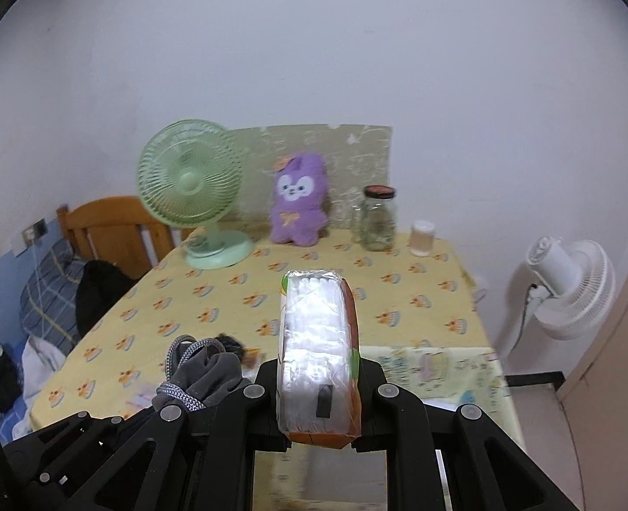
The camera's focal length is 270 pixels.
The range from the camera to the plastic-wrapped tissue pack at 319,352 is seventy-four millimetres.
Of pixel 270,93 and pixel 334,441, the shallower in depth is pixel 334,441.
Looking through the camera, pixel 380,259 is about five hundred eighty-three millimetres away.
Comparing pixel 285,370 with pixel 175,149, the object at greater depth is pixel 175,149.
